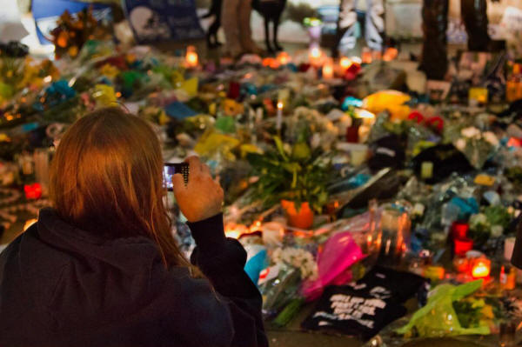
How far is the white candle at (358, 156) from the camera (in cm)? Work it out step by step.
Edges: (359, 148), (359, 165)
Physical size ≈ 12.6 cm
Size in pixels = 165 − 148 = 17 px
Focal length ≈ 600 px
Depth = focal length × physical size ÷ size in pixels = 600 × 12.6 ÷ 17 = 444.7 cm
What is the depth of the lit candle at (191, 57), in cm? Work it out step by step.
Edges: (190, 45), (192, 67)
Physical size ≈ 30.0 cm
Size in pixels = √((192 − 190)² + (67 − 45)²) = 22 px
Depth = focal length × physical size ÷ size in pixels = 600 × 30.0 ÷ 22 = 818.2 cm
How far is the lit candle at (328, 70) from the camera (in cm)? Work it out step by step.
Edges: (329, 60), (329, 79)
Physical size ≈ 23.0 cm
Size in pixels = 79 − 60 = 19 px
Depth = focal length × physical size ÷ size in pixels = 600 × 23.0 ÷ 19 = 726.3 cm
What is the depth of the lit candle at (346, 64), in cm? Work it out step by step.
Edges: (345, 56), (345, 70)
Physical size ≈ 17.7 cm
Size in pixels = 70 − 56 = 14 px
Depth = focal length × physical size ÷ size in pixels = 600 × 17.7 ÷ 14 = 758.6 cm
